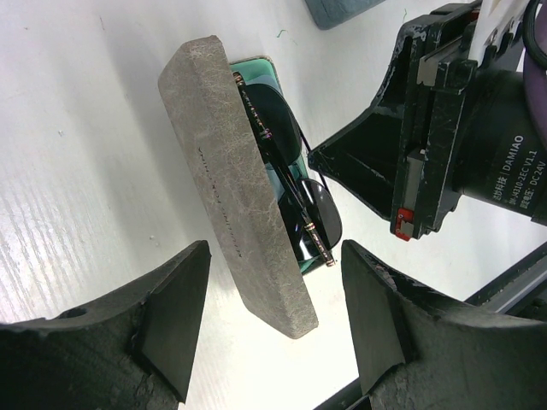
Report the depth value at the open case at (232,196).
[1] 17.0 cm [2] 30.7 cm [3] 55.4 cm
[1] 17.0 cm

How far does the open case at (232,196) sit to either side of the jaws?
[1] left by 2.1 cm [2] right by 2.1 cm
[1] left by 2.1 cm

